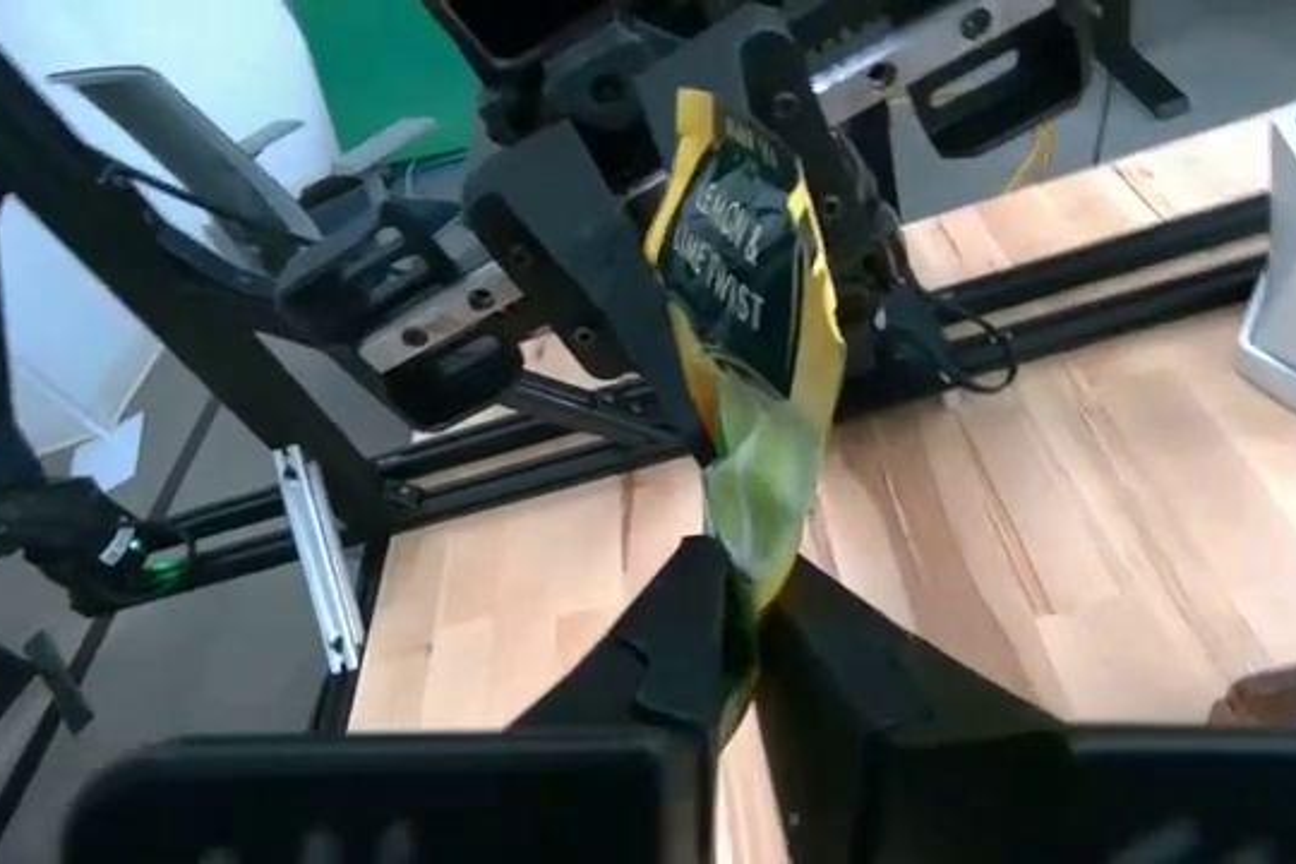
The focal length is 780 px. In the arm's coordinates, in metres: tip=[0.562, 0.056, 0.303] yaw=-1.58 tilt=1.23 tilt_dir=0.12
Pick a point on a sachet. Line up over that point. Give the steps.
Sachet: at (742, 265)
Going straight down, the gripper lands: below the image
Gap right in the image ≈ 0.013 m
Gap up in the image ≈ 0.016 m
Image right, in the arm's axes = (cos(yaw), sin(yaw)) = (cos(-1.58), sin(-1.58)) = (-0.009, -1.000)
Image up, in the arm's axes = (-sin(yaw), cos(yaw)) = (1.000, -0.009)
Move = gap right · image right + gap up · image up = 0.013 · (-0.009, -1.000) + 0.016 · (1.000, -0.009) = (0.016, -0.013) m
Goal = tip + move = (0.562, 0.056) + (0.016, -0.013) = (0.578, 0.043) m
Length of the move = √(0.016² + (-0.013)²) = 0.021 m
Lined up before moving (within 0.02 m)? 0.021 ≥ 0.02, so no
